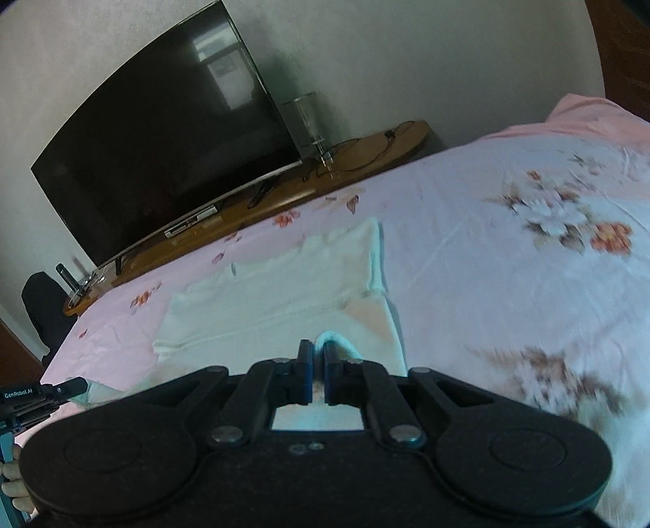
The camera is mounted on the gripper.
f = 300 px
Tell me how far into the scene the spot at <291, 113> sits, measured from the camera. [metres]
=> 1.031 metres
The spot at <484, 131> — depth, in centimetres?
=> 113.8 centimetres
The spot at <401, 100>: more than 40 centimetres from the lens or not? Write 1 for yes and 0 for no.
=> 1
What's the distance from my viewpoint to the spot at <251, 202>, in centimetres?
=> 104.9 centimetres
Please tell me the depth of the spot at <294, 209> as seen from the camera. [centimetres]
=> 66.4 centimetres
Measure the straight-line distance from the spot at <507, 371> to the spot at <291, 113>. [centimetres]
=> 110.3 centimetres
